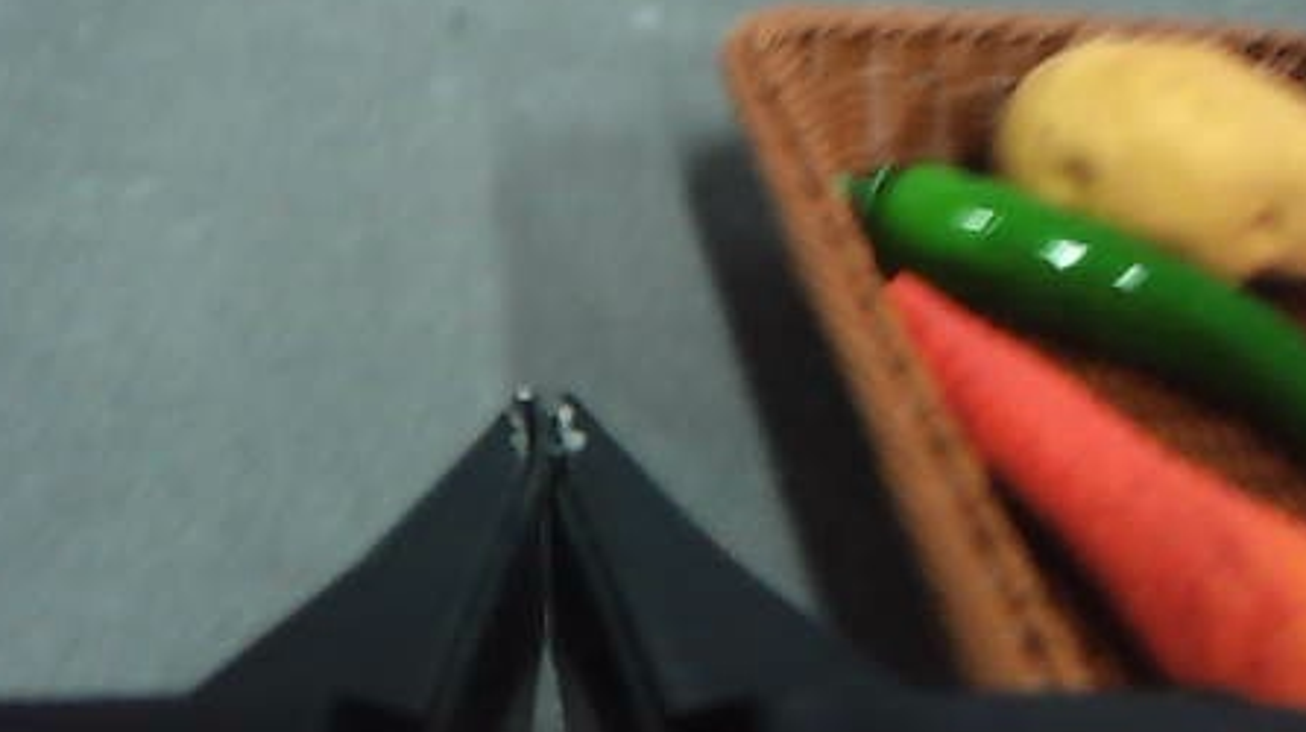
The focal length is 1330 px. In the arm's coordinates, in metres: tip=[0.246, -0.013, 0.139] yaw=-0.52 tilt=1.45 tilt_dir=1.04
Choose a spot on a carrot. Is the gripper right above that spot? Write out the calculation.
Carrot: pixel (1248, 601)
Where the gripper would land: below the image
Error right in the image ≈ 0.130 m
Error up in the image ≈ 0.078 m
Image right, in the arm's axes = (cos(yaw), sin(yaw)) = (cos(-0.52), sin(-0.52)) = (0.868, -0.497)
Image up, in the arm's axes = (-sin(yaw), cos(yaw)) = (0.497, 0.868)
Move = error right × image right + error up × image up = 0.130 × (0.868, -0.497) + 0.078 × (0.497, 0.868) = (0.152, 0.003) m
Goal = tip + move = (0.246, -0.013) + (0.152, 0.003) = (0.398, -0.010) m
Length of the move = √(0.152² + 0.003²) = 0.152 m
Lined up (within 0.02 m)? 0.152 ≥ 0.02, so no
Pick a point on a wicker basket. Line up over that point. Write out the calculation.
Wicker basket: pixel (838, 89)
Where the gripper would land: below the image
Error right in the image ≈ 0.093 m
Error up in the image ≈ 0.268 m
Image right, in the arm's axes = (cos(yaw), sin(yaw)) = (cos(-0.52), sin(-0.52)) = (0.868, -0.497)
Image up, in the arm's axes = (-sin(yaw), cos(yaw)) = (0.497, 0.868)
Move = error right × image right + error up × image up = 0.093 × (0.868, -0.497) + 0.268 × (0.497, 0.868) = (0.214, 0.186) m
Goal = tip + move = (0.246, -0.013) + (0.214, 0.186) = (0.460, 0.173) m
Length of the move = √(0.214² + 0.186²) = 0.284 m
Lined up before moving (within 0.02 m)? 0.284 ≥ 0.02, so no
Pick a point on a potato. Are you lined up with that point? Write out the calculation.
Potato: pixel (1163, 139)
Where the gripper would land: below the image
Error right in the image ≈ 0.164 m
Error up in the image ≈ 0.213 m
Image right, in the arm's axes = (cos(yaw), sin(yaw)) = (cos(-0.52), sin(-0.52)) = (0.868, -0.497)
Image up, in the arm's axes = (-sin(yaw), cos(yaw)) = (0.497, 0.868)
Move = error right × image right + error up × image up = 0.164 × (0.868, -0.497) + 0.213 × (0.497, 0.868) = (0.248, 0.103) m
Goal = tip + move = (0.246, -0.013) + (0.248, 0.103) = (0.494, 0.090) m
Length of the move = √(0.248² + 0.103²) = 0.269 m
Lined up (within 0.02 m)? 0.269 ≥ 0.02, so no
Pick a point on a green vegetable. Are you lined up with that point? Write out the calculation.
Green vegetable: pixel (1046, 270)
Where the gripper would land: below the image
Error right in the image ≈ 0.131 m
Error up in the image ≈ 0.188 m
Image right, in the arm's axes = (cos(yaw), sin(yaw)) = (cos(-0.52), sin(-0.52)) = (0.868, -0.497)
Image up, in the arm's axes = (-sin(yaw), cos(yaw)) = (0.497, 0.868)
Move = error right × image right + error up × image up = 0.131 × (0.868, -0.497) + 0.188 × (0.497, 0.868) = (0.207, 0.098) m
Goal = tip + move = (0.246, -0.013) + (0.207, 0.098) = (0.453, 0.085) m
Length of the move = √(0.207² + 0.098²) = 0.229 m
Lined up (within 0.02 m)? 0.229 ≥ 0.02, so no
